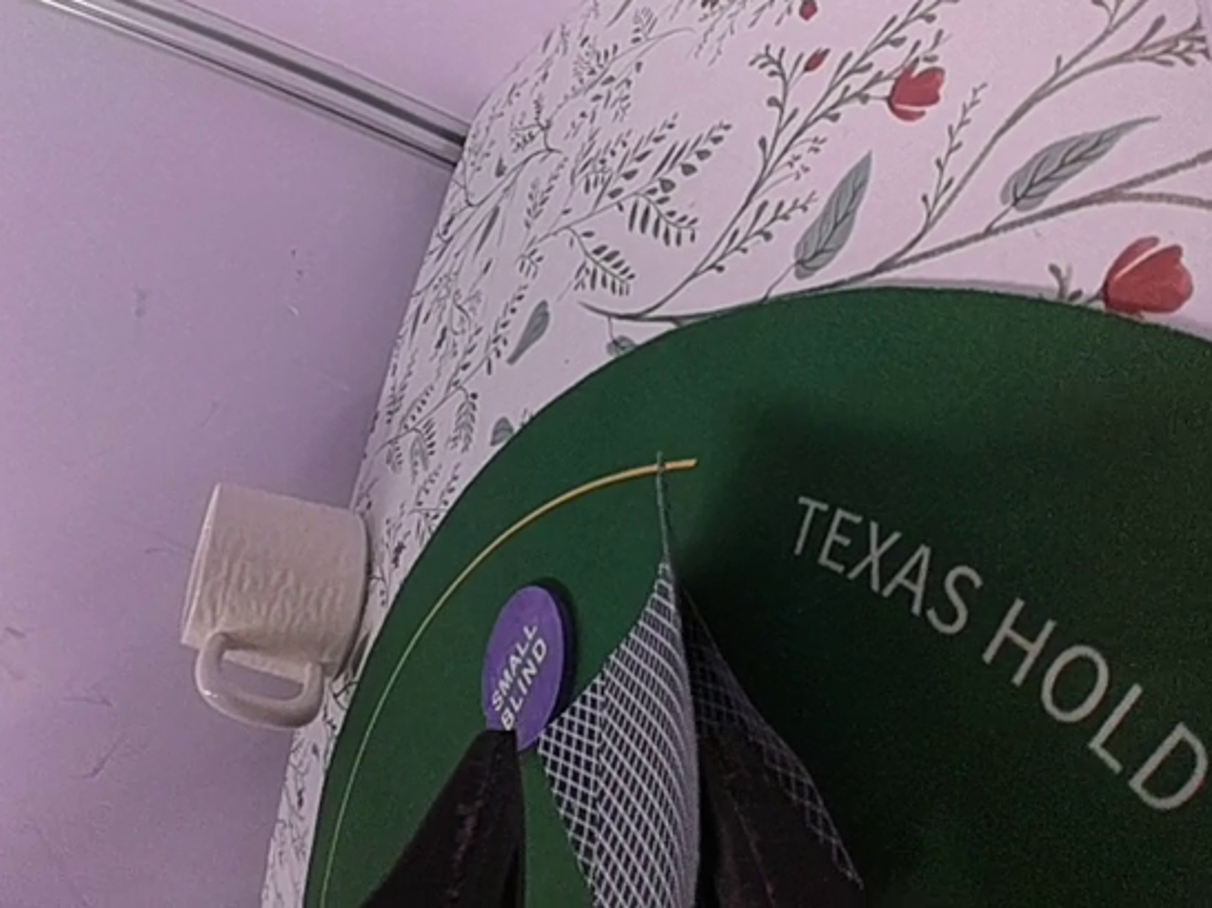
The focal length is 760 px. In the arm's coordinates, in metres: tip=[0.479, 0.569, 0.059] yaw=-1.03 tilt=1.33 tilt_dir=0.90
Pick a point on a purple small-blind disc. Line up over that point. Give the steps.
Purple small-blind disc: pixel (522, 656)
Spot straight below the gripper: (807, 769)
Offset right in the image ≈ -0.091 m
Offset up in the image ≈ 0.047 m
Image right, in the arm's axes = (cos(yaw), sin(yaw)) = (cos(-1.03), sin(-1.03)) = (0.515, -0.857)
Image up, in the arm's axes = (-sin(yaw), cos(yaw)) = (0.857, 0.515)
Move = offset right × image right + offset up × image up = -0.091 × (0.515, -0.857) + 0.047 × (0.857, 0.515) = (-0.007, 0.102) m
New position = tip + move = (0.479, 0.569) + (-0.007, 0.102) = (0.472, 0.671) m
Distance to move = √((-0.007)² + 0.102²) = 0.102 m
Already lined up (within 0.02 m)? 0.102 ≥ 0.02, so no
